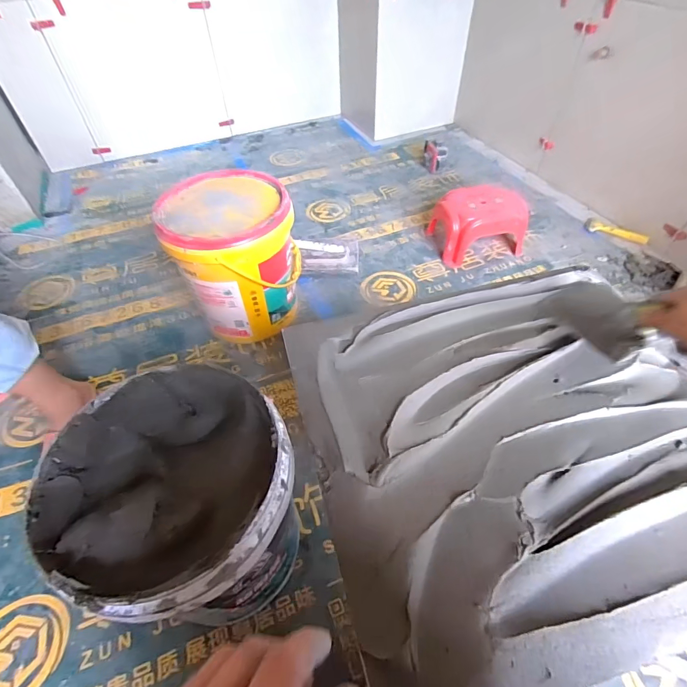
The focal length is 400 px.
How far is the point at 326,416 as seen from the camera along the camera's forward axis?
0.53m

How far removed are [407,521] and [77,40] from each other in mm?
2118

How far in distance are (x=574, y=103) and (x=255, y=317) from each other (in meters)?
1.34

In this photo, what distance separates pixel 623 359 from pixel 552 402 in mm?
102

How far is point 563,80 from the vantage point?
1.41 metres

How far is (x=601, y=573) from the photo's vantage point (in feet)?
1.35

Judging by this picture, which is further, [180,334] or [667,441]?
[180,334]

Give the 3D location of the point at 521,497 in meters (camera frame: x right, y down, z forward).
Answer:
(0.204, 0.176, 0.461)

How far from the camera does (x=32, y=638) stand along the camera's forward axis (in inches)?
26.78

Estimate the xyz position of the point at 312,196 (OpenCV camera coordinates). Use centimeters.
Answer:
(-12.4, -58.2, 158.9)

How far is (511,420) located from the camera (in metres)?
0.52

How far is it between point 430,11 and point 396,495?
190.5 cm

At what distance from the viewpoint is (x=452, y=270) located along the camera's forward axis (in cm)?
128.4

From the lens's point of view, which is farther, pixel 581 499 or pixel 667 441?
pixel 667 441

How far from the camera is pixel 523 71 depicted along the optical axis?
5.033ft

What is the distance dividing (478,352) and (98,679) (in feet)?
2.60

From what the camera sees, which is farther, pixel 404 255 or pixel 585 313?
pixel 404 255

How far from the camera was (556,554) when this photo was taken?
0.43m

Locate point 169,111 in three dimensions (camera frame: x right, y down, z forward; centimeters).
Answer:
(-81.7, -109.2, 189.3)

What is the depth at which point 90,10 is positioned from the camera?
1546mm

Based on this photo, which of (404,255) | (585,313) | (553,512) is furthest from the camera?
(404,255)

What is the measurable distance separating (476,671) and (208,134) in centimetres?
224.4

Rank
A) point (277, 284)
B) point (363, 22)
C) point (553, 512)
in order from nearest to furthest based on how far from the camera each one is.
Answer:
1. point (553, 512)
2. point (277, 284)
3. point (363, 22)
